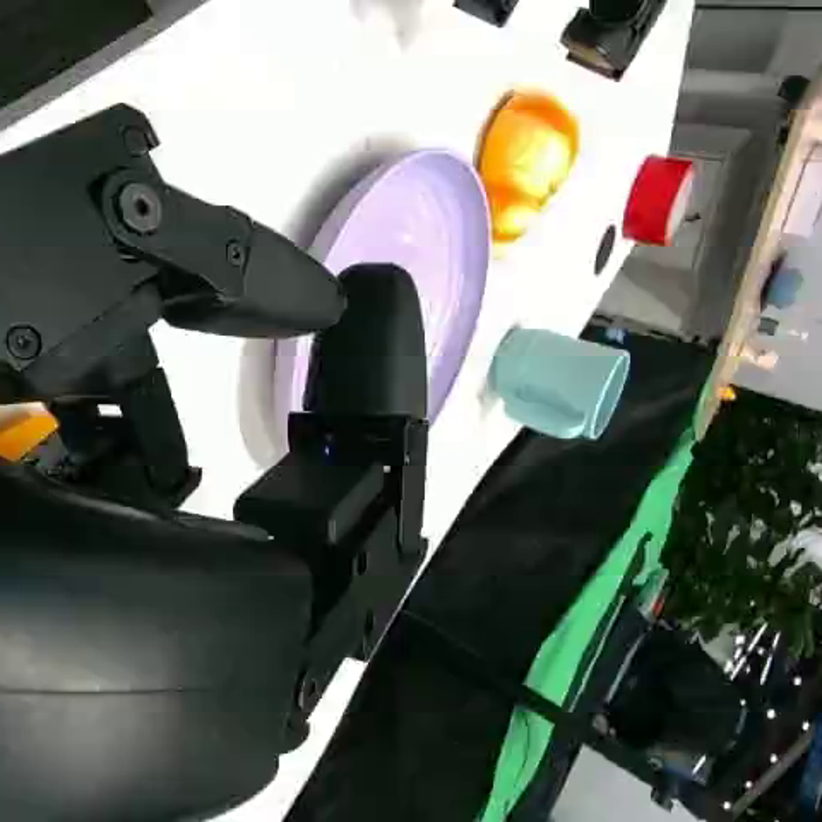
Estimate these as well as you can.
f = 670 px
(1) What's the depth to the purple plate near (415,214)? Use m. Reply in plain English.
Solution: The estimated depth of the purple plate near (415,214) from the camera is 0.367 m.
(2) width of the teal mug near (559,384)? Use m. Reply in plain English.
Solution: For the teal mug near (559,384), the width is 0.109 m.
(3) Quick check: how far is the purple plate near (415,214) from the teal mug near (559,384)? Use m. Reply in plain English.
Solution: The estimated distance from the teal mug near (559,384) to the purple plate near (415,214) is 0.238 m.
